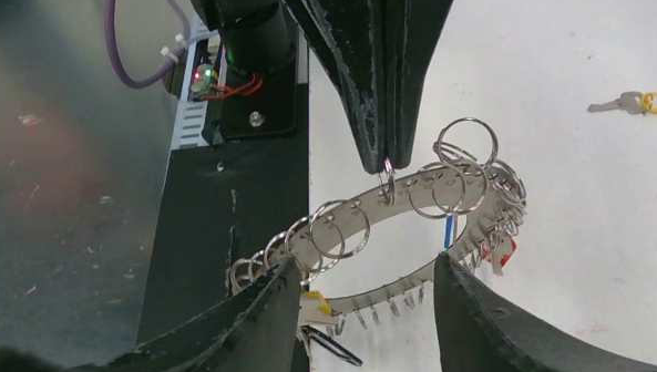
Operator: Depth estimate for the spot at pixel 468,202, please. (Unit: cm)
Robot: 18.2
Operator: Camera-to-yellow key @ 645,104 range? (Unit: cm)
Robot: 40.3
Operator: i need the depth for the spot at pixel 561,323
(Unit: cm)
Robot: 31.6
Operator: Where along the depth axis is the spot at pixel 307,178, counting from the camera? (Unit: cm)
Robot: 41.1
Operator: Which is more close to camera, the spot at pixel 233,363 or the spot at pixel 344,275?
Robot: spot at pixel 233,363
Operator: What distance separates the spot at pixel 202,90 from the camera? (Unit: cm)
Robot: 47.7
Operator: So how far away from us is the spot at pixel 608,268 in this picture? (Unit: cm)
Robot: 33.2
